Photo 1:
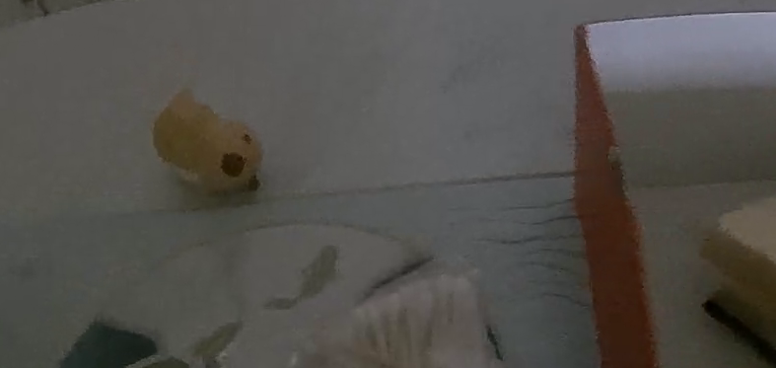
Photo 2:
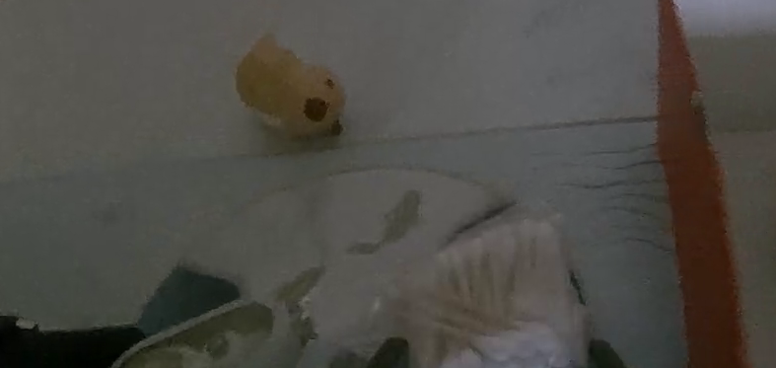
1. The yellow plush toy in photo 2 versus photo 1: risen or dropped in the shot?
risen
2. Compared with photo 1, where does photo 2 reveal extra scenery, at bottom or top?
bottom
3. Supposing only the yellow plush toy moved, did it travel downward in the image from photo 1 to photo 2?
no
